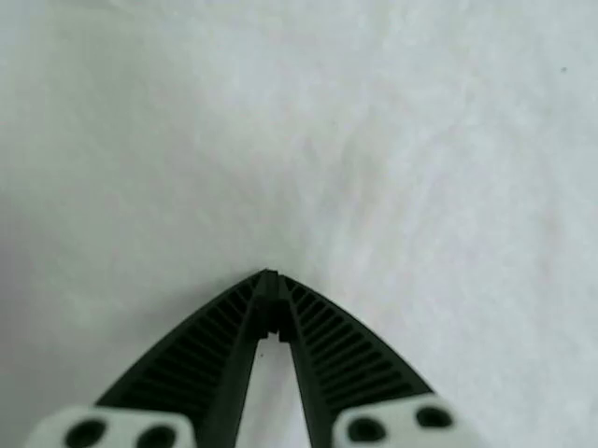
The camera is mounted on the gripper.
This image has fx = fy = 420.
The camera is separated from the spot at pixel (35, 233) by 13 cm.
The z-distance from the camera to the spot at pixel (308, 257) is 14 cm.
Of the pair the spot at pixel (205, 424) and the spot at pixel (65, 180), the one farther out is the spot at pixel (65, 180).
